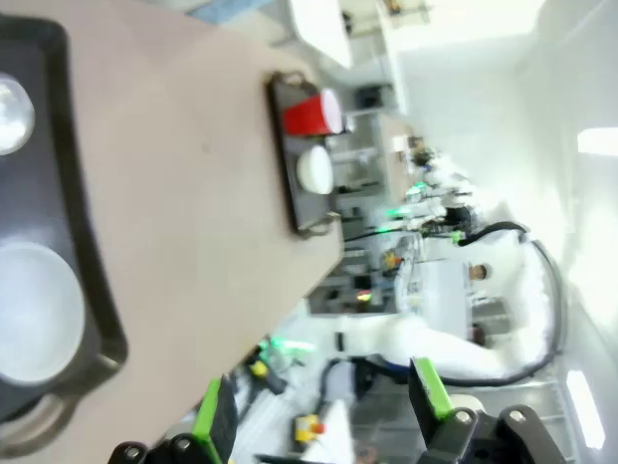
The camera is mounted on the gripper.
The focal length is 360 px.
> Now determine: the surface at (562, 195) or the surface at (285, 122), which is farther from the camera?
The surface at (562, 195)
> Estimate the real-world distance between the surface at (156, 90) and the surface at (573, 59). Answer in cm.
513.8 cm
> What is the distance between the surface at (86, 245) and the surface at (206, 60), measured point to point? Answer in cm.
44.1 cm
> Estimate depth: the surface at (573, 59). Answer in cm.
340.6 cm
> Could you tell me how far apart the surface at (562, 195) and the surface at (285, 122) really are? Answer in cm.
486.8 cm
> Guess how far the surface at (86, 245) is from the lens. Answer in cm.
33.4 cm
